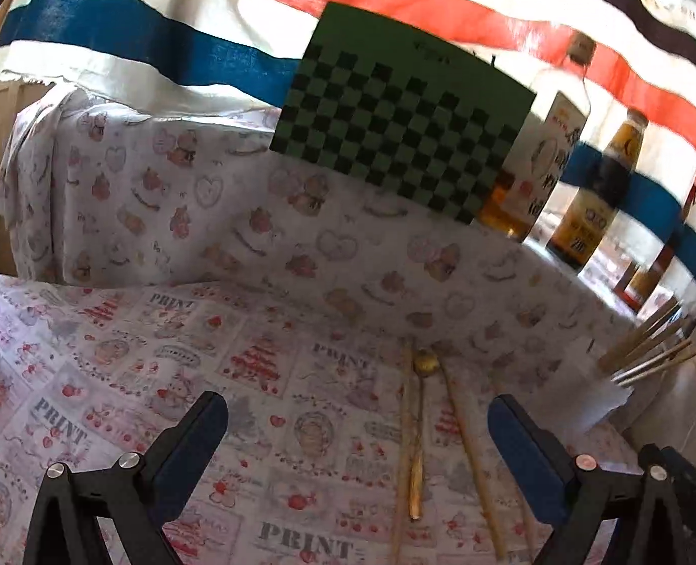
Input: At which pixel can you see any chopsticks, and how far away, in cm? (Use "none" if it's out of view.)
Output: x=473, y=463, 21.0 centimetres
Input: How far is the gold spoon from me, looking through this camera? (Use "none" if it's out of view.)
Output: Its depth is about 22.5 centimetres.
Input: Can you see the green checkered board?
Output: yes
